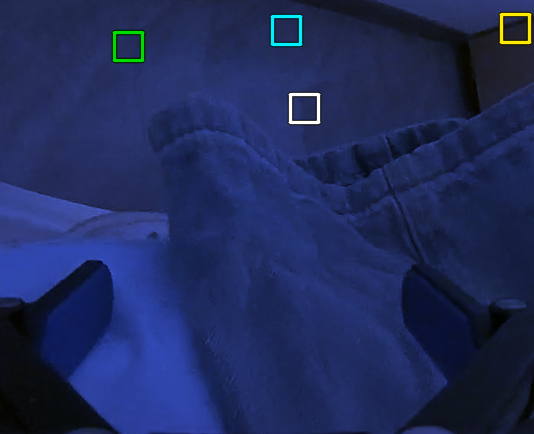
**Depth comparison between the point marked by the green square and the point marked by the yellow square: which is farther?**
The point marked by the yellow square

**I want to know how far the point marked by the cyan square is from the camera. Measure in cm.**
103.6 cm

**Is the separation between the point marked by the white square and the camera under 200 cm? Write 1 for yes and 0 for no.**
1

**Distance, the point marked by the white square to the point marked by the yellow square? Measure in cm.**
69.4 cm

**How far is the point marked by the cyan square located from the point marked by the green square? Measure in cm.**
33.9 cm

